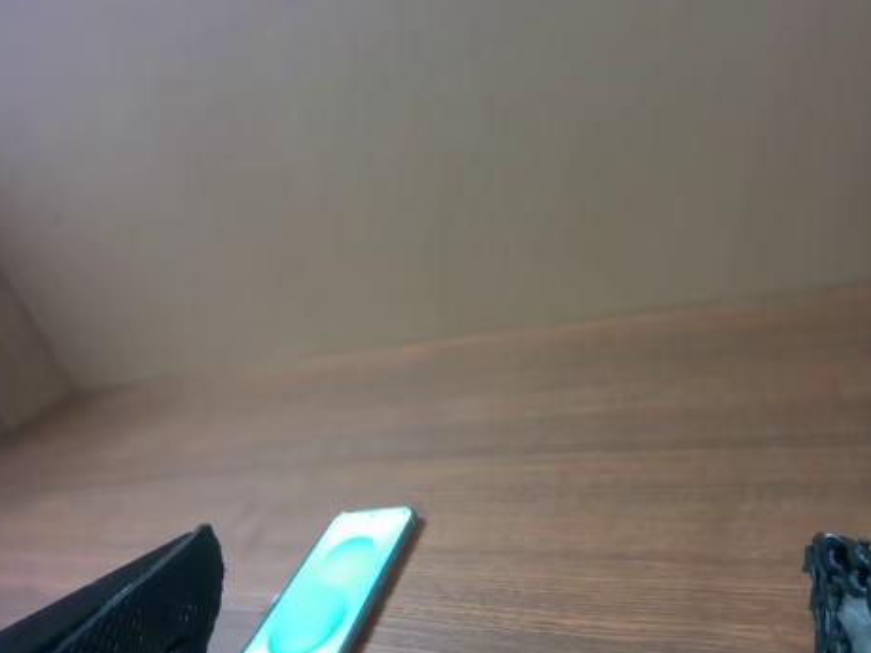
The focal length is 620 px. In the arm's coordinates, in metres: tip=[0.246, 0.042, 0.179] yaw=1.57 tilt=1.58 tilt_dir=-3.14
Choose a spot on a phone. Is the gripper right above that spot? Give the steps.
Phone: at (311, 625)
Where the gripper would land: below the picture
Error right in the picture: about -0.176 m
Error up in the picture: about 0.180 m
Picture right, in the arm's axes = (cos(yaw), sin(yaw)) = (cos(1.57), sin(1.57)) = (0.001, 1.000)
Picture up, in the arm's axes = (-sin(yaw), cos(yaw)) = (-1.000, 0.001)
Move = error right * picture right + error up * picture up = -0.176 * (0.001, 1.000) + 0.180 * (-1.000, 0.001) = (-0.180, -0.176) m
Goal = tip + move = (0.246, 0.042) + (-0.180, -0.176) = (0.066, -0.134) m
Length of the move = sqrt((-0.180)^2 + (-0.176)^2) = 0.252 m
Lined up (within 0.02 m)? 0.252 >= 0.02, so no
